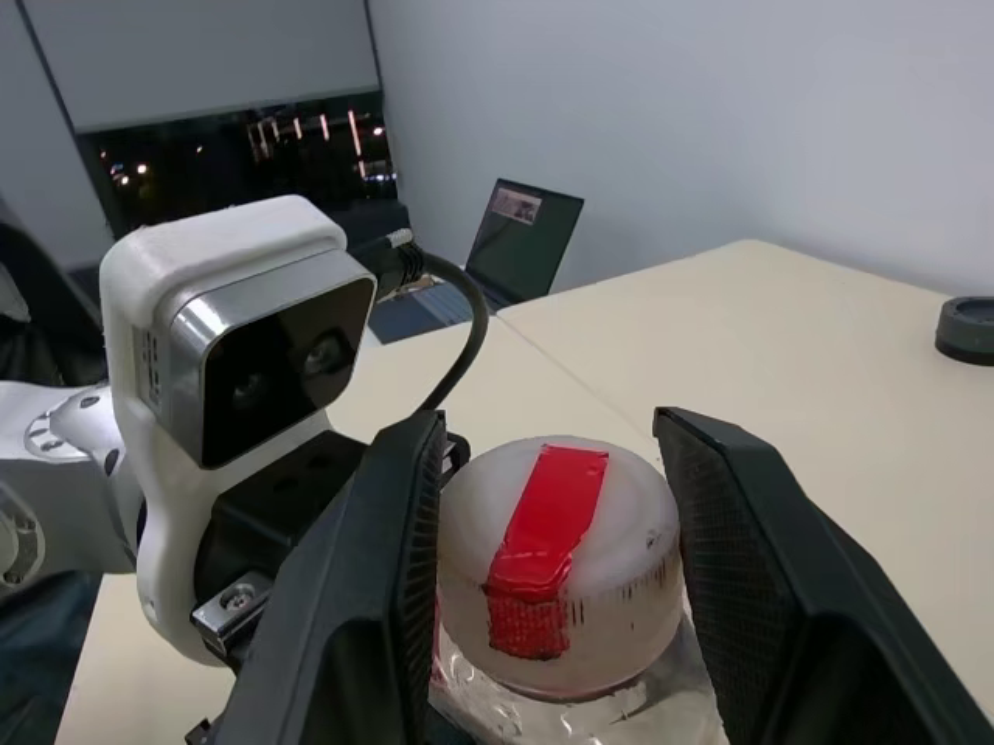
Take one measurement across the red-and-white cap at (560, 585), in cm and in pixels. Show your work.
Real size ≈ 4.1 cm
Edge pixels: (550, 438), (569, 697)
Size in pixels = √((569 − 550)² + (697 − 438)²) = 260 px
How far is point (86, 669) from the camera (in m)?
0.349
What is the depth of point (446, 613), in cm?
9.1
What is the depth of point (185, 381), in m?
0.116
